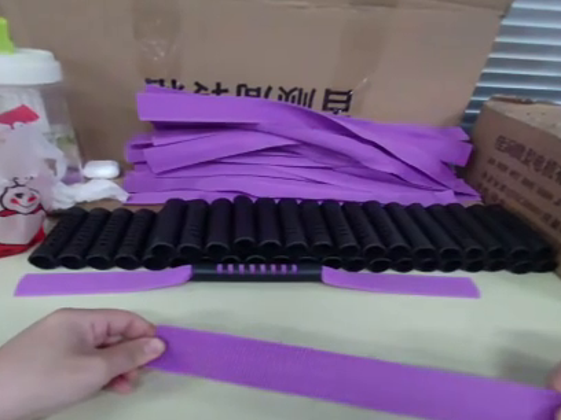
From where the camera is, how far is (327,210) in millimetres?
462

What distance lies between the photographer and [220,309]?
0.337 m

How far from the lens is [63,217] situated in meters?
0.451

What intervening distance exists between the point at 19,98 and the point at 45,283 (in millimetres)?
244

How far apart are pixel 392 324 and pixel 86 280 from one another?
0.263m

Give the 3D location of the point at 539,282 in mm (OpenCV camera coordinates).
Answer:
(249, 93, 408)

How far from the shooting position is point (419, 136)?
55.9cm

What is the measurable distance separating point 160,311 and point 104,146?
37.5 centimetres

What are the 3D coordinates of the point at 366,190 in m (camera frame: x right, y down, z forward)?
(0.108, -0.029, 0.558)

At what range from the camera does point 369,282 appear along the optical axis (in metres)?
0.385

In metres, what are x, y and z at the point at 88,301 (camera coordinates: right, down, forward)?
(-0.157, 0.099, 0.341)

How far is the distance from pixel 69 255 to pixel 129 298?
0.080 m

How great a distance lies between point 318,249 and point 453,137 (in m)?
0.318

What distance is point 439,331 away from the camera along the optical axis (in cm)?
32.5

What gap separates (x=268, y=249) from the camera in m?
0.381

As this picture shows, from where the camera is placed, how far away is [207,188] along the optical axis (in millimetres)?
530

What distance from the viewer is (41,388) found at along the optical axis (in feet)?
0.623

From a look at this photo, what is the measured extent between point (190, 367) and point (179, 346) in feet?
0.062
